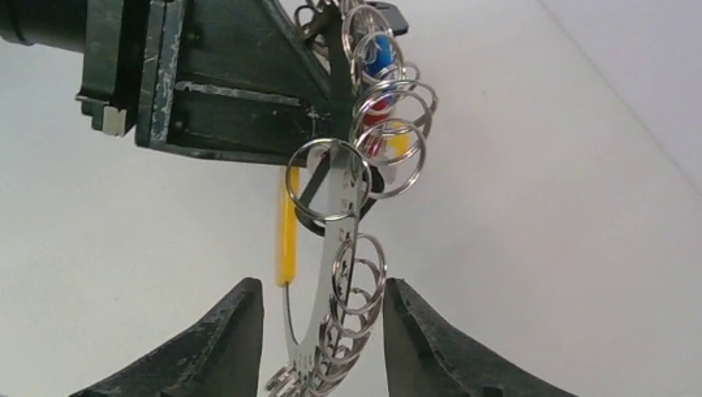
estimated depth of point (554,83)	62.6 centimetres
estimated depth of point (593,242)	54.2 centimetres
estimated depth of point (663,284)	55.3 centimetres
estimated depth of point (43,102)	39.9 centimetres
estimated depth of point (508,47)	62.4 centimetres
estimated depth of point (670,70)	60.8 centimetres
